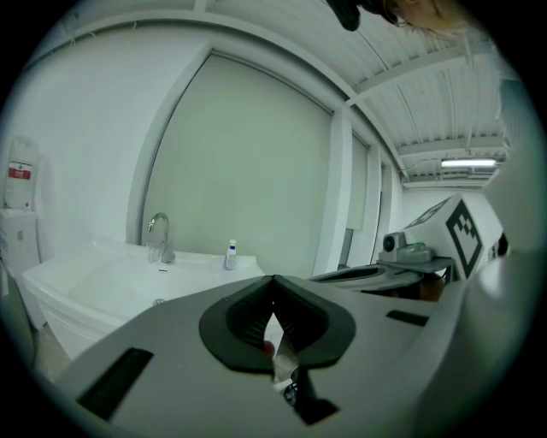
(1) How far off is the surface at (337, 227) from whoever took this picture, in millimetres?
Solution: 1150 millimetres
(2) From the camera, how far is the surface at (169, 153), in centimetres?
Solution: 62.5 centimetres
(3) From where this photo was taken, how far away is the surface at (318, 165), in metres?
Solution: 1.177 metres
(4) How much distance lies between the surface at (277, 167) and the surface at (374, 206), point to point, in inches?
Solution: 62.4 inches
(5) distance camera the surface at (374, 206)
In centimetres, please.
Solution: 157.4 centimetres
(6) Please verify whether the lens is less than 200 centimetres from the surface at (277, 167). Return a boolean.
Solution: true
